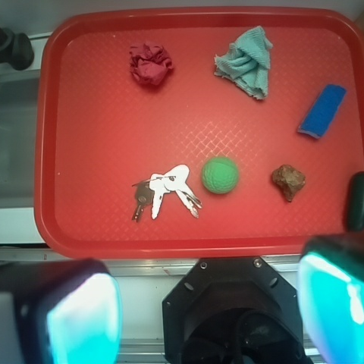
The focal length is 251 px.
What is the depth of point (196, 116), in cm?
29.7
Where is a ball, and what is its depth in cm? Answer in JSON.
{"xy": [221, 174], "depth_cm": 25.8}
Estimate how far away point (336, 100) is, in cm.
29.5
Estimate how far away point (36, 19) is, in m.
0.292
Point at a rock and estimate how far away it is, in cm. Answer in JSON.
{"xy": [289, 181], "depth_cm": 27.5}
